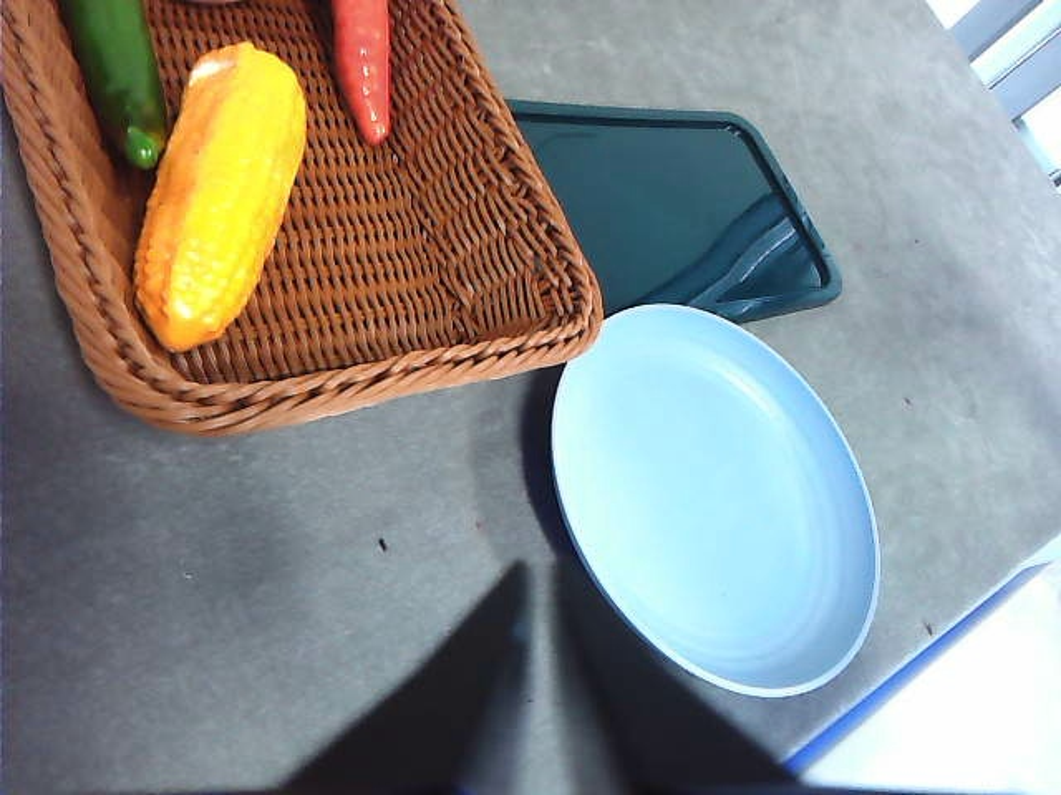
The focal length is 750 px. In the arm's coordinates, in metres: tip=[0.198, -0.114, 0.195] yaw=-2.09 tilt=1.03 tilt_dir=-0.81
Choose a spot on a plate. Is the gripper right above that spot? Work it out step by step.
Plate: at (713, 499)
Spot straight below the gripper: (315, 758)
Gap right in the picture ≈ 0.185 m
Gap up in the picture ≈ 0.137 m
Picture right, in the arm's axes = (cos(yaw), sin(yaw)) = (cos(-2.09), sin(-2.09)) = (-0.496, -0.868)
Picture up, in the arm's axes = (-sin(yaw), cos(yaw)) = (0.868, -0.496)
Move = gap right × picture right + gap up × picture up = 0.185 × (-0.496, -0.868) + 0.137 × (0.868, -0.496) = (0.027, -0.229) m
Goal = tip + move = (0.198, -0.114) + (0.027, -0.229) = (0.225, -0.343) m
Length of the move = √(0.027² + (-0.229)²) = 0.231 m
Lined up (within 0.02 m)? 0.231 ≥ 0.02, so no
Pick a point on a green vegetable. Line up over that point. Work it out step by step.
Green vegetable: at (116, 68)
Spot straight below the gripper: (315, 758)
Gap right in the picture ≈ -0.130 m
Gap up in the picture ≈ 0.234 m
Picture right, in the arm's axes = (cos(yaw), sin(yaw)) = (cos(-2.09), sin(-2.09)) = (-0.496, -0.868)
Picture up, in the arm's axes = (-sin(yaw), cos(yaw)) = (0.868, -0.496)
Move = gap right × picture right + gap up × picture up = -0.130 × (-0.496, -0.868) + 0.234 × (0.868, -0.496) = (0.268, -0.003) m
Goal = tip + move = (0.198, -0.114) + (0.268, -0.003) = (0.466, -0.117) m
Length of the move = √(0.268² + (-0.003)²) = 0.268 m
Lined up before the move (within 0.02 m)? 0.268 ≥ 0.02, so no
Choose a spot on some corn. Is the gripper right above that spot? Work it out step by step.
Corn: at (221, 189)
Spot straight below the gripper: (315, 758)
Gap right in the picture ≈ -0.078 m
Gap up in the picture ≈ 0.173 m
Picture right, in the arm's axes = (cos(yaw), sin(yaw)) = (cos(-2.09), sin(-2.09)) = (-0.496, -0.868)
Picture up, in the arm's axes = (-sin(yaw), cos(yaw)) = (0.868, -0.496)
Move = gap right × picture right + gap up × picture up = -0.078 × (-0.496, -0.868) + 0.173 × (0.868, -0.496) = (0.189, -0.018) m
Goal = tip + move = (0.198, -0.114) + (0.189, -0.018) = (0.387, -0.132) m
Length of the move = √(0.189² + (-0.018)²) = 0.190 m
Lined up (within 0.02 m)? 0.190 ≥ 0.02, so no
